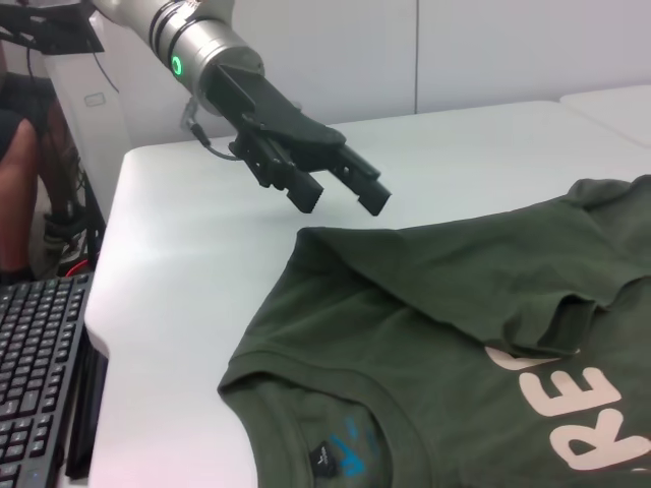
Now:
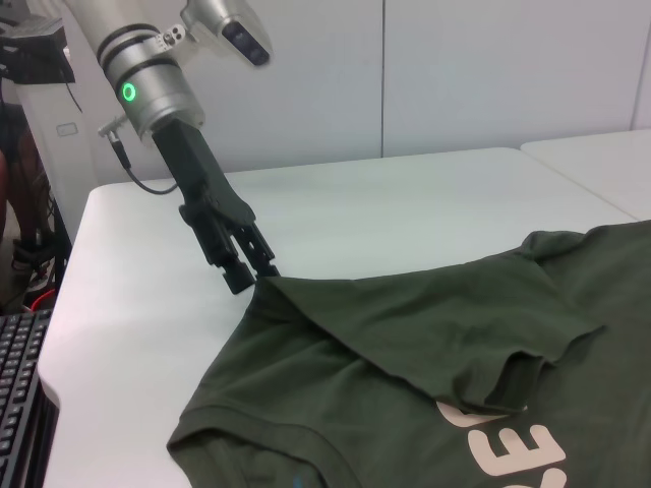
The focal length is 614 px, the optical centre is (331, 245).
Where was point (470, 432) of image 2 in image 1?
[521, 375]
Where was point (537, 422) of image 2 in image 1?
[590, 365]
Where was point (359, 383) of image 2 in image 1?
[406, 329]
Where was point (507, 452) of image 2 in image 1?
[560, 394]
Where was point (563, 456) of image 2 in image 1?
[618, 397]
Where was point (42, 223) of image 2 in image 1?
[72, 195]
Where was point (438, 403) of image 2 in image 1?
[487, 348]
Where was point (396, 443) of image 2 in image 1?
[447, 386]
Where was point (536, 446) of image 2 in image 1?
[590, 388]
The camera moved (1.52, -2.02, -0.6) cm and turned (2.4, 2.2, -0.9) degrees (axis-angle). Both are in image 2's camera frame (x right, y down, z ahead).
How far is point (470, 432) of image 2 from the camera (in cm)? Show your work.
Same point in image 1: (521, 375)
Lens distortion: small
With the camera's turn undone = (521, 375) rotated by (-2.4, -2.2, 0.9) degrees = (495, 403)
Disparity in y = 403 − 432 = -29 px
Pixels from centre = 403 − 245 = 158 px
Depth = (focal length × move down − pixels from centre × move ahead) / disparity = (614 × (-2.02) − 158 × (-0.6)) / (-29) = (-1240.28 − (-94.8)) / (-29) = -1145.48 / (-29) = 39.5 cm
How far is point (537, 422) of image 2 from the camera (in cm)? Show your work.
Same point in image 1: (590, 365)
Lens distortion: small
With the camera's turn undone = (590, 365) rotated by (-2.4, -2.2, 0.9) degrees = (563, 394)
Disparity in y = 394 − 422 = -28 px
Pixels from centre = 394 − 245 = 149 px
Depth = (focal length × move down − pixels from centre × move ahead) / disparity = (614 × (-2.02) − 149 × (-0.6)) / (-28) = (-1240.28 − (-89.4)) / (-28) = -1150.88 / (-28) = 41.1 cm
